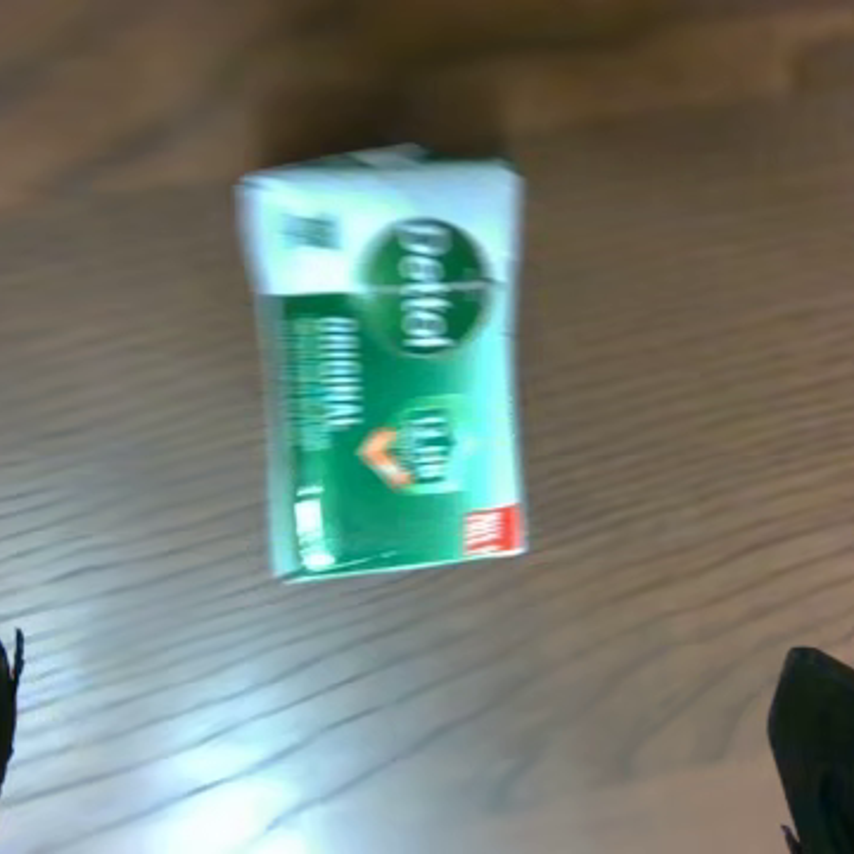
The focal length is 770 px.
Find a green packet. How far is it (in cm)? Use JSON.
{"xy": [378, 226], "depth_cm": 15.3}
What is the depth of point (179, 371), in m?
0.181
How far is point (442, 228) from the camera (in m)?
0.155
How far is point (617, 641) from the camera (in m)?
0.208
